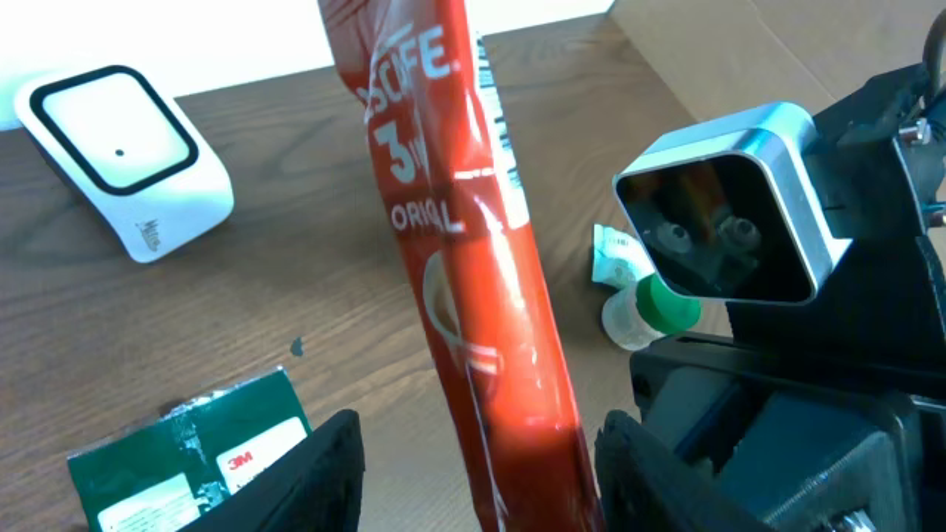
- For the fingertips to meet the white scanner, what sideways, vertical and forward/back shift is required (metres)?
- 0.257 m to the left, 0.010 m up and 0.272 m forward
